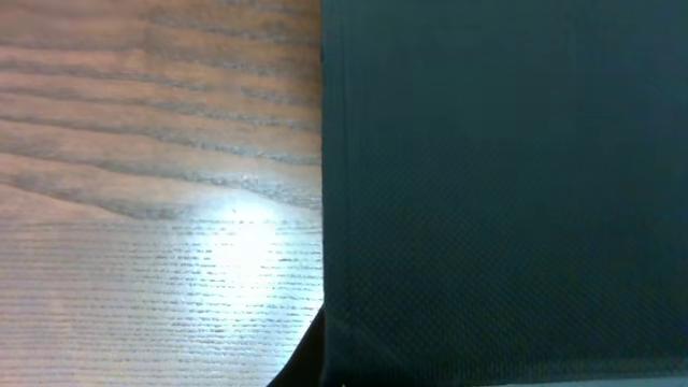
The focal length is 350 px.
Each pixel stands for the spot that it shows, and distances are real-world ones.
From point [224, 174], how far is point [77, 331]? 11.1 cm
Camera-to-point [224, 174] range? 14.9 cm
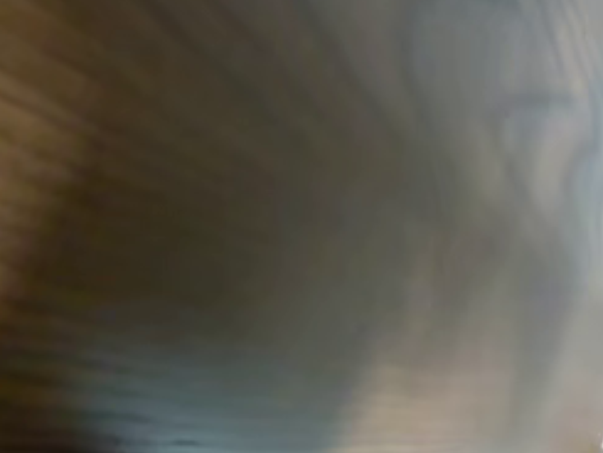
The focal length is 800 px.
From point [468, 451], how far is point [459, 264]? 17.2 cm
Camera-to-point [70, 267] range? 18.1 cm
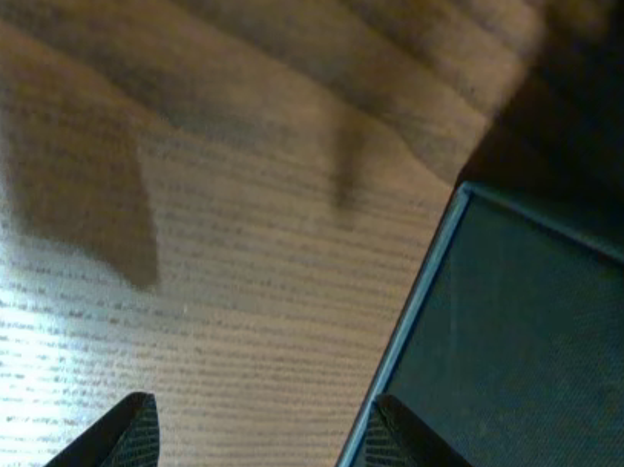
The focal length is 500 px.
From point [334, 426], how far is point [19, 314]? 10.2 cm
Camera-to-point [362, 444] range? 16.3 cm
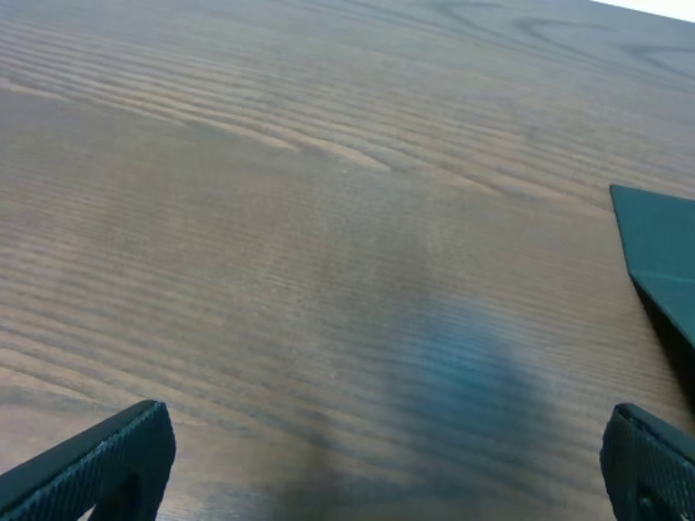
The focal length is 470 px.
From point [174, 294], how far is point [597, 377]? 21.4 cm
Camera-to-point [174, 294] range? 23.9 cm
